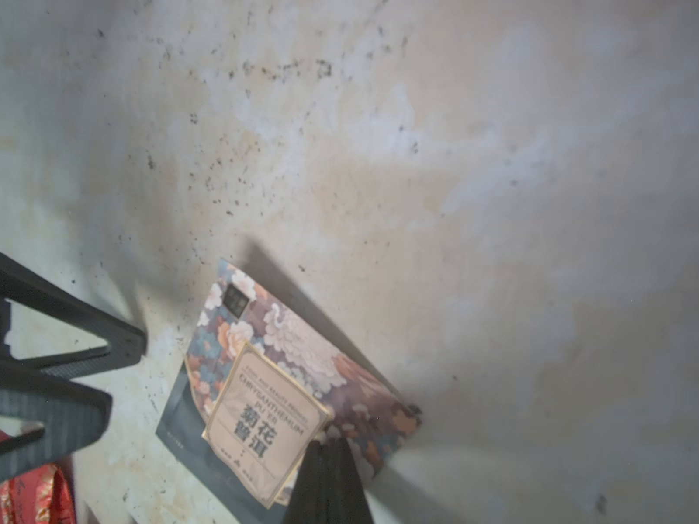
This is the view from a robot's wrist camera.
With the point at column 453, row 49 set to zero depth, the point at column 100, row 322 sits at 49 millimetres.
From the camera's viewpoint, the closer of the point at column 527, row 251 and the point at column 303, row 395 is the point at column 527, row 251.
The actual distance between the point at column 323, row 32 and the point at column 453, row 49 is close to 38 millimetres.
Along the camera's viewing axis, the point at column 323, row 32 is 89 millimetres out.
The distance between the lens and the point at column 513, row 130 is 70 millimetres.
A straight line from the point at column 100, row 322 to the point at column 527, row 251 would be 164 millimetres long.
